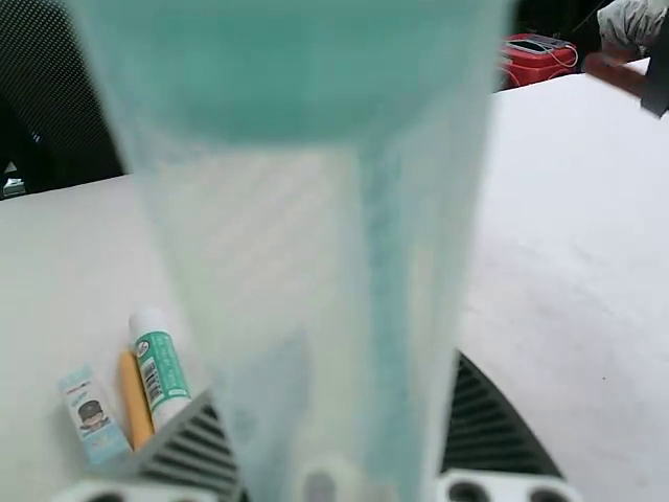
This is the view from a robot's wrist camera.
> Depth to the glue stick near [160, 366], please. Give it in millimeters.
220 millimetres
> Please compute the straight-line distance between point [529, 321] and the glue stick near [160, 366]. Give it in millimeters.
198 millimetres
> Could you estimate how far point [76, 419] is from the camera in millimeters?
204 millimetres
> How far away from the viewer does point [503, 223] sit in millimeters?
342 millimetres
